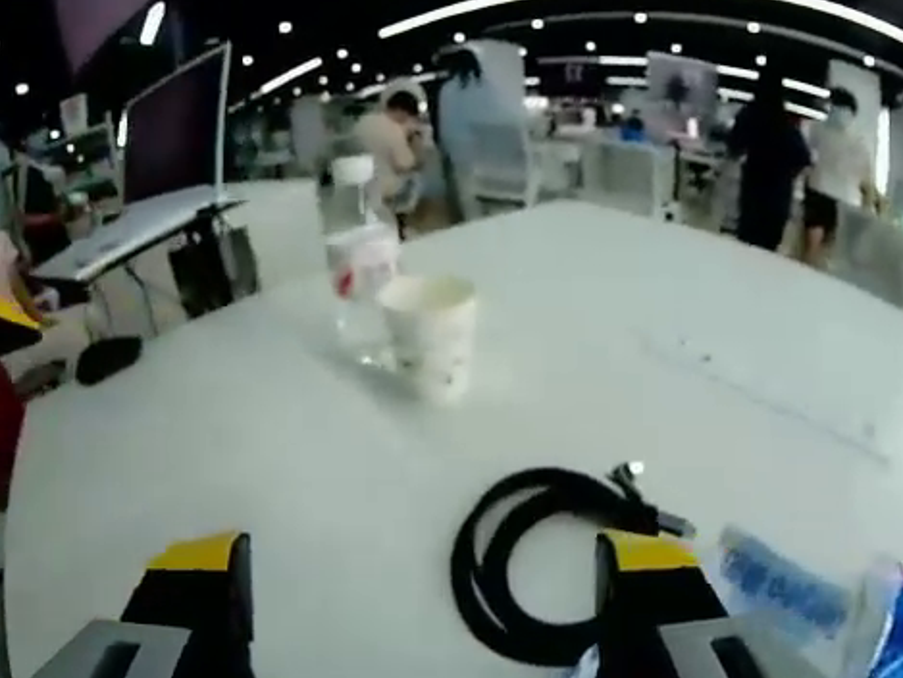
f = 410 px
To keep a napkin apart from the monitor at (174,118), which side of the photo, right or left, should it be placed on?
Right.
Working left-to-right across the frame, which of the paper cup at (409,295) and the monitor at (174,118) gets handled last, the paper cup at (409,295) or the monitor at (174,118)?
The paper cup.
With only the camera's flash lighting them and equally reflective surfaces, which should I tell someone will look brighter, the paper cup at (409,295) or the monitor at (174,118)?
The paper cup.
If both were identical tools, which would look larger to this wrist camera, the monitor at (174,118) or the paper cup at (409,295)?
The paper cup.
If this picture were rotated 90 degrees counterclockwise, which of the paper cup at (409,295) or the monitor at (174,118) would be further left?
The monitor.
